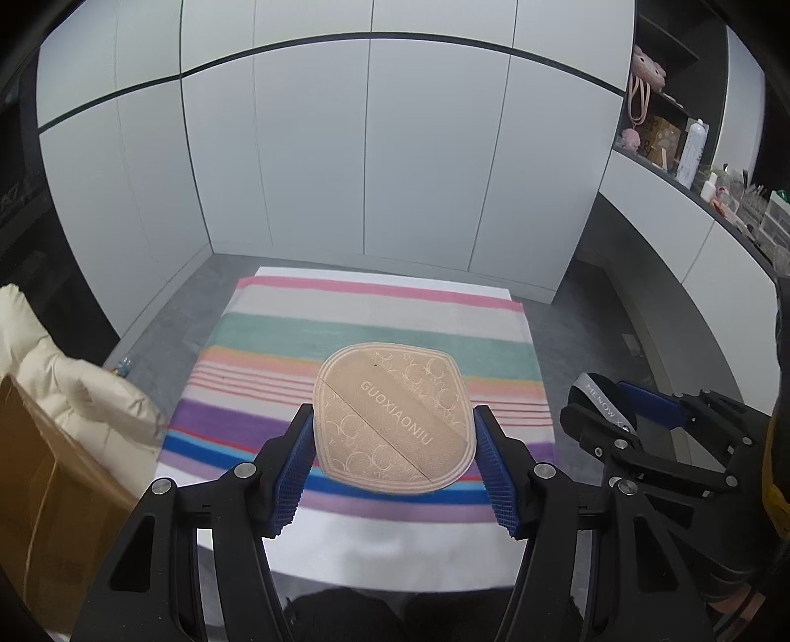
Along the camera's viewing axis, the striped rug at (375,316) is 53 centimetres out.
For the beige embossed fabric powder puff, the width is 6 centimetres.
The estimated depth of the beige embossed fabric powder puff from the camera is 11 centimetres.
